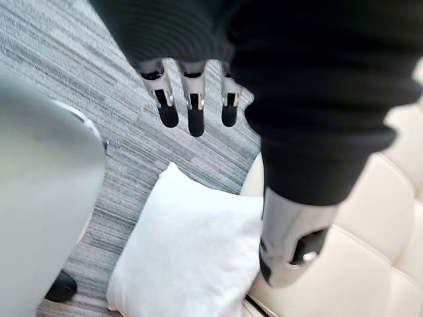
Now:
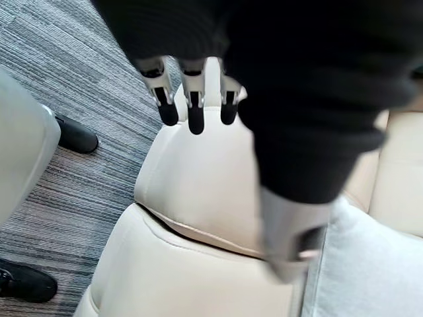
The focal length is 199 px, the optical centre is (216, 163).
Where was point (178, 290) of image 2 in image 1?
out of view
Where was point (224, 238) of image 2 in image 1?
out of view
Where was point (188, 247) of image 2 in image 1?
out of view
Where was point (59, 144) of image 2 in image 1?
hidden
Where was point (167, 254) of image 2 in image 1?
out of view
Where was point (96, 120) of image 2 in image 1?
hidden
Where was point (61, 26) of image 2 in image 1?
hidden
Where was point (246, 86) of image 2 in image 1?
on the gripper
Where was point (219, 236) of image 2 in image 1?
out of view
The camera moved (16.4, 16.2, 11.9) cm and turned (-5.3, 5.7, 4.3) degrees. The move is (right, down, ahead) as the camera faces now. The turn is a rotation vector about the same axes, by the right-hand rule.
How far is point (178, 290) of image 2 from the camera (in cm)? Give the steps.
Match in image 1: out of view, so can't triangulate
Depth by eye ≈ 24.9 cm
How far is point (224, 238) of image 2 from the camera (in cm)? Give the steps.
Match in image 1: out of view, so can't triangulate
Depth by eye ≈ 26.4 cm
